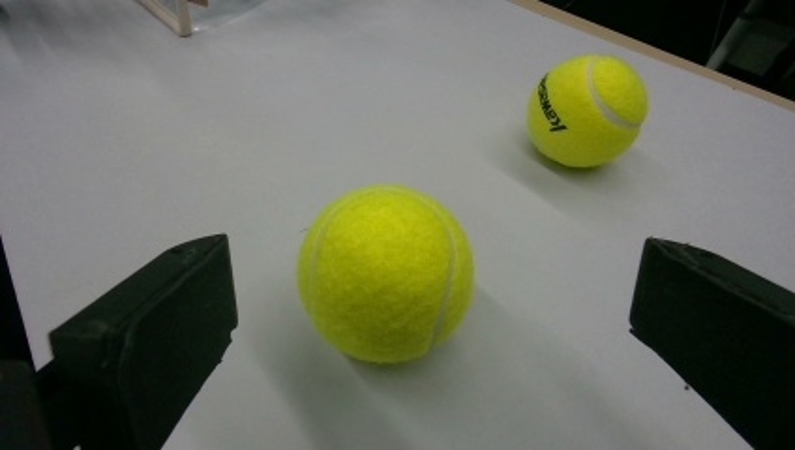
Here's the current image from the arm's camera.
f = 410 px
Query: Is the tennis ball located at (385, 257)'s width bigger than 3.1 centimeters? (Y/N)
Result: Y.
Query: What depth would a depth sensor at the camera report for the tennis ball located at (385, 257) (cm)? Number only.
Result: 12.7
